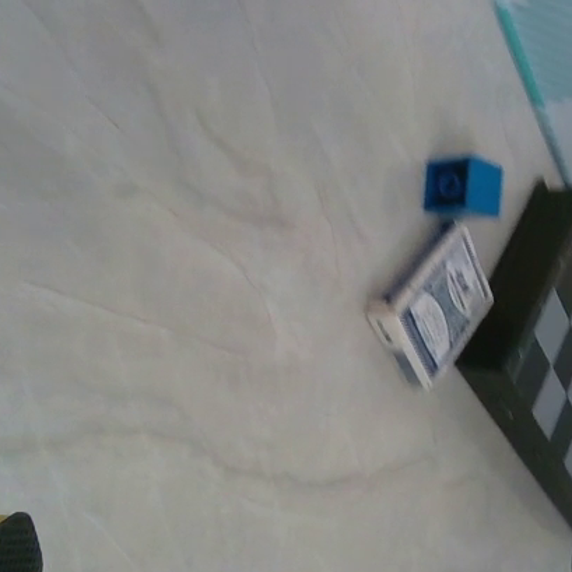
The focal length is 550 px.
**Question:** Moving the small blue block at (463, 185) the greatest distance sideways to touch a side border, which border, left or right, would it touch?
**Answer:** Left.

**Question:** If the small blue block at (463, 185) is the target, is a leftward correction in the camera view the wrong move?
**Answer:** Yes.

